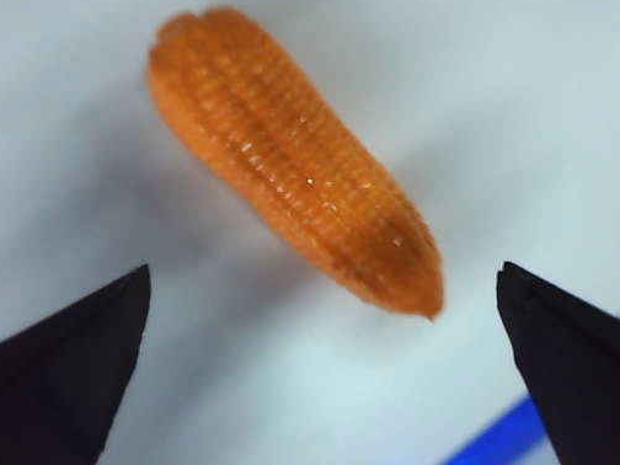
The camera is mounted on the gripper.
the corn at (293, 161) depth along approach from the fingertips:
5.9 centimetres.
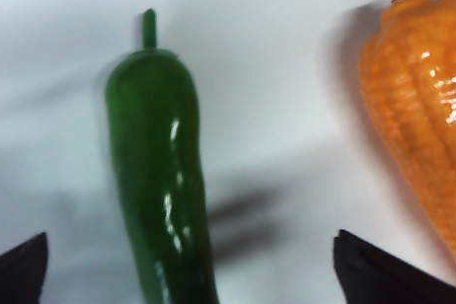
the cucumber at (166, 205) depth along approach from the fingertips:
1.4 centimetres.
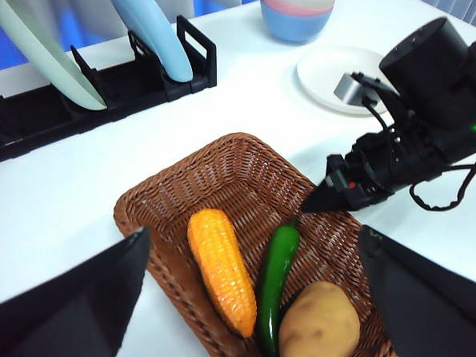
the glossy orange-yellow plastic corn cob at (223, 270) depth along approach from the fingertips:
17.6 centimetres.
